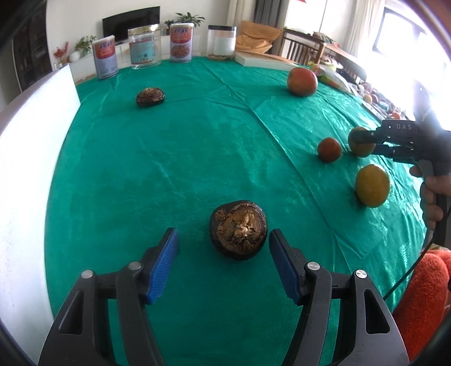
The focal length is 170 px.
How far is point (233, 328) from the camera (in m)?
0.088
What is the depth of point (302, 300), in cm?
5.9
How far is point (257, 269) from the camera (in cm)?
11.5
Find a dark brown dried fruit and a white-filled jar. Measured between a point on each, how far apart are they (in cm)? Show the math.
Dark brown dried fruit: at (238, 229), depth ≈ 10.3 cm
White-filled jar: at (221, 42), depth ≈ 36.3 cm
Difference in the image plane ≈ 42.8 cm
Depth difference = 36.3 - 10.3 = 26.0 cm
Distance = sqrt(difference in the image plane^2 + depth difference^2) = sqrt(42.8^2 + 26.0^2) = 50.1 cm
